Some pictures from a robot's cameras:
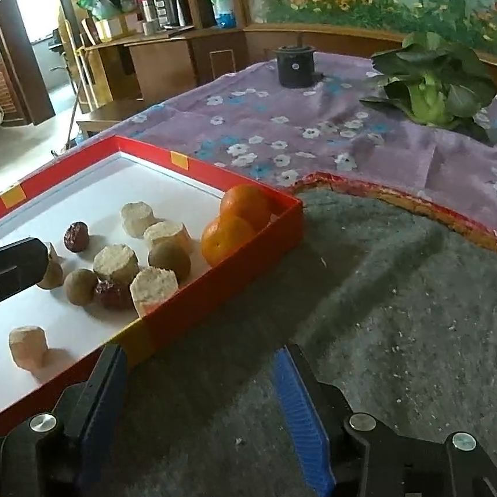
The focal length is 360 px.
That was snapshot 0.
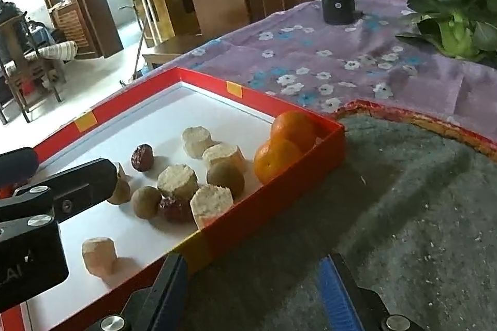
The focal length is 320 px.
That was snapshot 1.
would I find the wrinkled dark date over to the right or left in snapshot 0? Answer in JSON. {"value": "left"}
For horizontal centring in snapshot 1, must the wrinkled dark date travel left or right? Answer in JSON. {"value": "right"}
